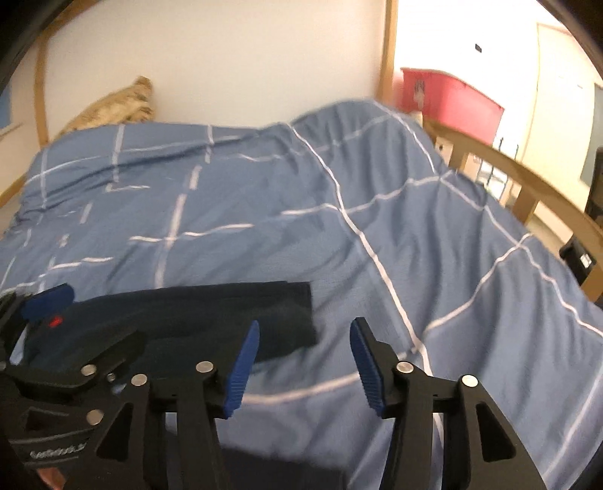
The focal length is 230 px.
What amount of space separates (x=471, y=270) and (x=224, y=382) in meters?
0.38

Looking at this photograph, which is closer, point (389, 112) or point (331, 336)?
point (331, 336)

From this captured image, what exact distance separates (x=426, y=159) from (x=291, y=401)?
640mm

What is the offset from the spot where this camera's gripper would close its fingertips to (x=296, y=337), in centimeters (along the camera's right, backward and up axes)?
(-1.0, -9.8, -4.2)

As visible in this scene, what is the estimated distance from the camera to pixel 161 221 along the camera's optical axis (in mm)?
368

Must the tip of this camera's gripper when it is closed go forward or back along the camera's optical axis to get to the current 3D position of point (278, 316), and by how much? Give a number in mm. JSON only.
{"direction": "forward", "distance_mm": 111}

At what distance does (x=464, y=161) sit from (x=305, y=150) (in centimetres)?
50.7

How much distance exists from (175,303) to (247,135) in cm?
73.4

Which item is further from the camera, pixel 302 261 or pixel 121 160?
pixel 121 160

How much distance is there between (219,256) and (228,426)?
0.782ft

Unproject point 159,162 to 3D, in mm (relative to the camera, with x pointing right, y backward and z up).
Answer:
(-463, -589, 310)

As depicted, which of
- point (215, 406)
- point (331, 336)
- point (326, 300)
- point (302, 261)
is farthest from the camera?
point (302, 261)

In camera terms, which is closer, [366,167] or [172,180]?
[172,180]

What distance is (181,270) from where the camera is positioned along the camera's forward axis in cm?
31.1

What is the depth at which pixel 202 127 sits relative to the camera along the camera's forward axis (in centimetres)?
70.3

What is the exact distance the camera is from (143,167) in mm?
569

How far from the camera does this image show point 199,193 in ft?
1.43

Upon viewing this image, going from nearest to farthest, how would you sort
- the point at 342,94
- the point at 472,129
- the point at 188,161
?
the point at 188,161
the point at 472,129
the point at 342,94

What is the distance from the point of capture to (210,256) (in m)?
0.33

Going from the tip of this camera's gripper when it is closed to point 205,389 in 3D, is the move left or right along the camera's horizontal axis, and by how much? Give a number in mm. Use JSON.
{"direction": "left", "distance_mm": 34}

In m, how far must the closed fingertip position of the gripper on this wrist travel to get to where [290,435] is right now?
0.13

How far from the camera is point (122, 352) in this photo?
3.27 inches

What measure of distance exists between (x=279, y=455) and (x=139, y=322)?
0.22 meters

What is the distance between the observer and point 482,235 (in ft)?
1.11

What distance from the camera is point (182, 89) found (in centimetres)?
70.9

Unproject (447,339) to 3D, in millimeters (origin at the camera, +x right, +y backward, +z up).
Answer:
(169, -227, -94)

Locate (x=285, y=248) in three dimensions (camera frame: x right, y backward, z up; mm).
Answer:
(-29, -342, 16)
